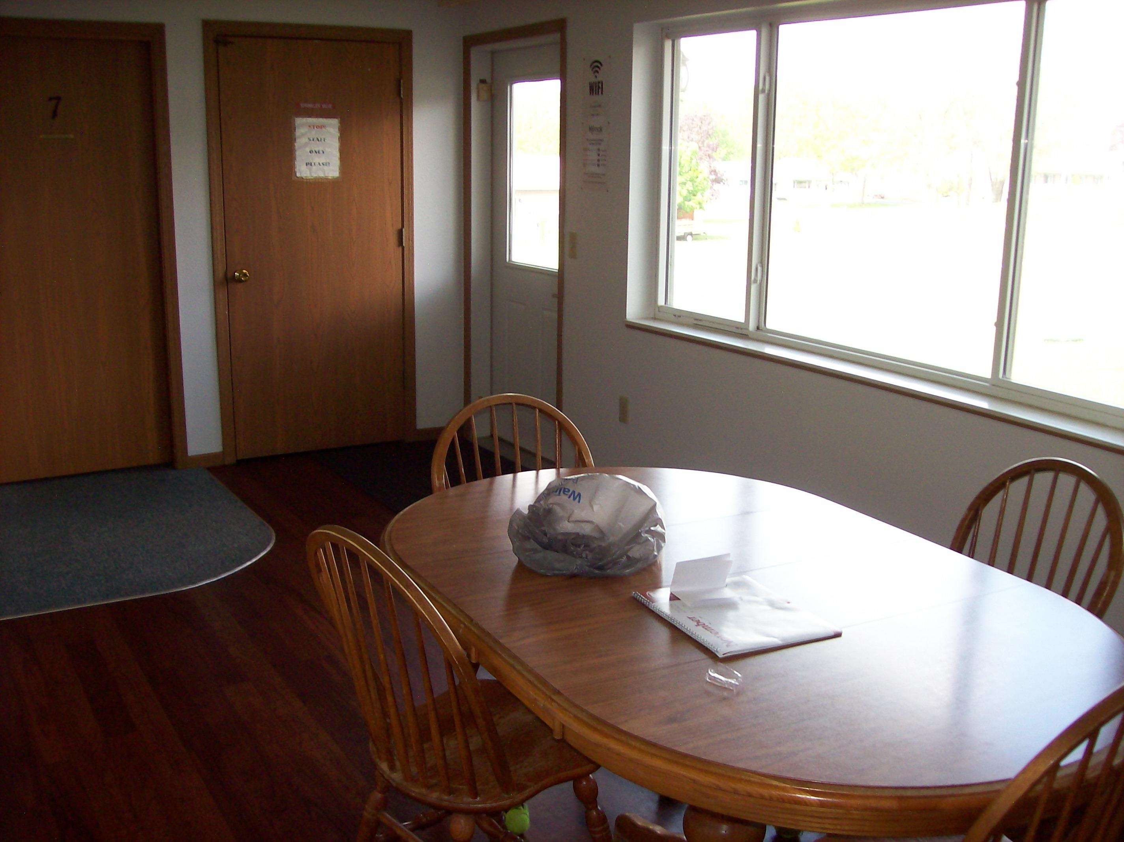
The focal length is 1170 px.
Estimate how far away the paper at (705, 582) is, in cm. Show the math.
Edges: (671, 596), (732, 596)
Actual size ≈ 10.9 cm
Size in pixels = 732 − 671 = 61 px
Distance from the camera = focal length × actual size / size in pixels = 1170 × 10.9 / 61 = 209.1 cm
